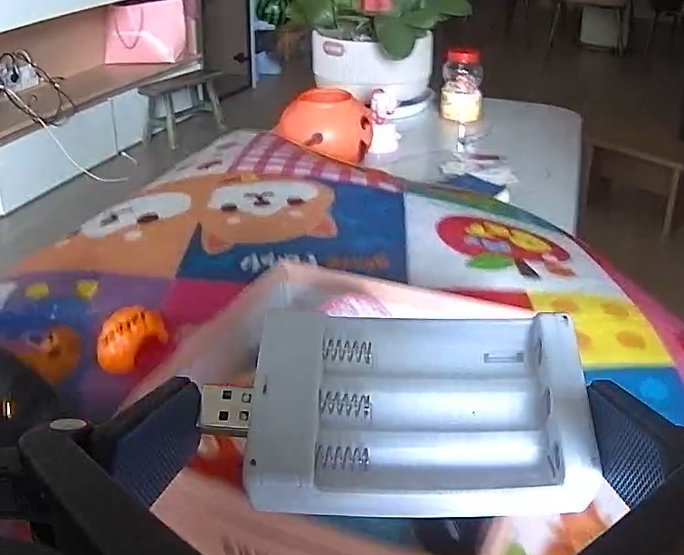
Give me the range from the camera to the point at <670, 222>. Reply in plain English.
The point at <670, 222> is at a depth of 66.9 inches.
What's the z-distance of the point at <289, 403> from the camera? Reply in plain English.
The camera sees the point at <289, 403> at a depth of 5.0 inches.
Measure how far the point at <289, 403> and the point at <92, 508> are from each other. Reply in plain English.
The estimated distance from the point at <92, 508> to the point at <289, 403> is 2.3 inches.
